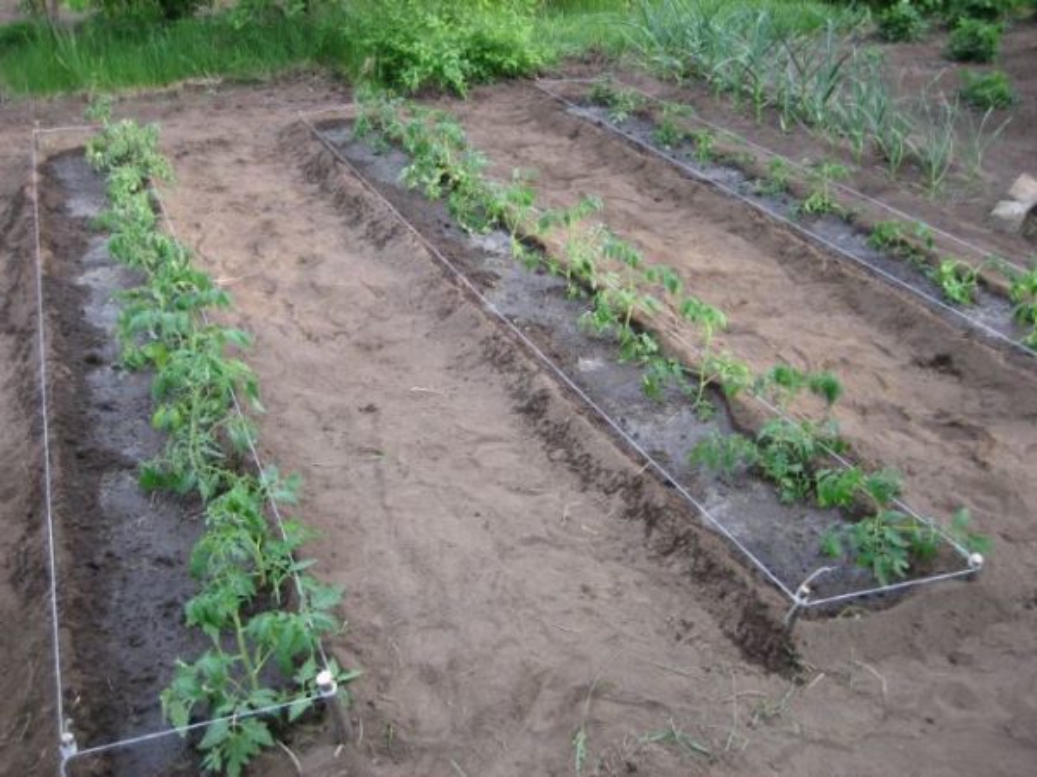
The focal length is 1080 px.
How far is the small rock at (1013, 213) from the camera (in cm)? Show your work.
Edges: (990, 212), (1029, 218)
True size: about 20.6 cm
Size in pixels = sqrt((1029 - 990)^2 + (218 - 212)^2) = 39 px
Depth = focal length * true size / size in pixels = 1080 * 20.6 / 39 = 570.5 cm
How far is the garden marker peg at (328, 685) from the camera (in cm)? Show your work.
Edges: (326, 669), (326, 698)
True size: about 7.2 cm
Size in pixels = 698 - 669 = 29 px
Depth = focal length * true size / size in pixels = 1080 * 7.2 / 29 = 268.1 cm
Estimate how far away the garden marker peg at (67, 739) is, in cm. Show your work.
Edges: (66, 720), (78, 754)
True size: about 8.0 cm
Size in pixels = sqrt((78 - 66)^2 + (754 - 720)^2) = 36 px
Depth = focal length * true size / size in pixels = 1080 * 8.0 / 36 = 240.0 cm
